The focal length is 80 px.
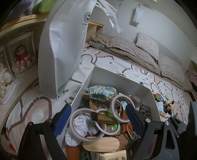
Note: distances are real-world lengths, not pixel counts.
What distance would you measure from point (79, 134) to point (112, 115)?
0.10 m

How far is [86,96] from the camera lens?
23.8 cm

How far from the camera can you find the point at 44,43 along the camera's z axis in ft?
0.40

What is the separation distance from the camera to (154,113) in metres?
0.20

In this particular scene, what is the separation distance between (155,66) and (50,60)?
1010mm

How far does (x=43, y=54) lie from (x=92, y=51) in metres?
0.59

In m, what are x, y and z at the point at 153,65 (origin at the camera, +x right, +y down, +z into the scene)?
(0.664, -0.223, 0.710)

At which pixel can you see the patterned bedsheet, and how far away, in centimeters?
[111, 61], 60.6 centimeters

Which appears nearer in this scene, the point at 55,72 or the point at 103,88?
the point at 55,72

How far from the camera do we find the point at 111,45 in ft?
2.35

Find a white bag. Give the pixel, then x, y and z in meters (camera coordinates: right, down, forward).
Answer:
(64, 49), at (-0.090, -0.093, 0.172)

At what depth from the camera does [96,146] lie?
5.00 inches

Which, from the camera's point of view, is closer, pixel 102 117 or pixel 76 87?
pixel 102 117

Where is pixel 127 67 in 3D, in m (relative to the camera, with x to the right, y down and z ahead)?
(0.255, -0.147, 0.609)

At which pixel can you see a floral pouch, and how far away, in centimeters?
(102, 92), 22.0 centimeters

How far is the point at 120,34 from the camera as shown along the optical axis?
38.22 inches

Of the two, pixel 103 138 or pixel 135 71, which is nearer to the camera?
pixel 103 138

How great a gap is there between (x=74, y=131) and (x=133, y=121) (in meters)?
0.12

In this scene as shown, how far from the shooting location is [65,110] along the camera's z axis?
8.9cm

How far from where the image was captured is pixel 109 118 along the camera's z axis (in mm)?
180
